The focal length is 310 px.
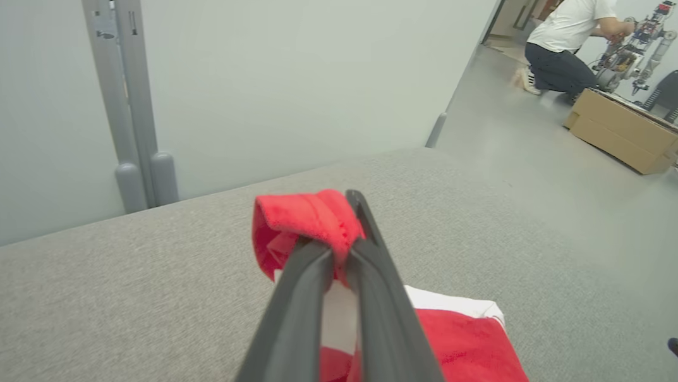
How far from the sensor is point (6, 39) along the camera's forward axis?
36.9 centimetres

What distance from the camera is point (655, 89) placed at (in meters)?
2.722

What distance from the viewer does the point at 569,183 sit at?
1540 millimetres

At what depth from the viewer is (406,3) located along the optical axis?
0.752m

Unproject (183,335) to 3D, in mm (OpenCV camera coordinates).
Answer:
(-123, 115, 242)

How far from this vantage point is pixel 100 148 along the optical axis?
1.733ft

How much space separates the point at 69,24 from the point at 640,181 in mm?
2447

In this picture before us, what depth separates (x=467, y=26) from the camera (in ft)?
3.105

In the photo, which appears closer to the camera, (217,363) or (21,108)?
(217,363)

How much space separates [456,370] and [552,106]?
2928mm

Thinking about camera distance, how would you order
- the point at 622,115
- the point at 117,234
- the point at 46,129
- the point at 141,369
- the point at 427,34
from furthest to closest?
the point at 622,115, the point at 427,34, the point at 46,129, the point at 117,234, the point at 141,369

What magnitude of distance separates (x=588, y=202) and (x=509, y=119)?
2.785ft

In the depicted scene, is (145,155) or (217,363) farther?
(145,155)

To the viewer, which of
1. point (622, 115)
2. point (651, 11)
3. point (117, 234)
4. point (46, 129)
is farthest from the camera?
point (651, 11)

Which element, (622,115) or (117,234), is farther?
(622,115)

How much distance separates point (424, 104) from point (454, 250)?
2.609ft

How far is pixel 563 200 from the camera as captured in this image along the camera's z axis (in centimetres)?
140.2

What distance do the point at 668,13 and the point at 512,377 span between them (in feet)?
12.691

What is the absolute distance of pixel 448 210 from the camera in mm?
467

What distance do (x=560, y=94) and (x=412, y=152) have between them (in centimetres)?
276.5

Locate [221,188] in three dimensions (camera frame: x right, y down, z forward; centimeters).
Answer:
(-29.3, -0.6, 76.8)

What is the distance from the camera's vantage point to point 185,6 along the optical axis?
18.99 inches

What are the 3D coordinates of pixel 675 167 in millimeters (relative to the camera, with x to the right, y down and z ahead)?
(2064, -140, 1850)
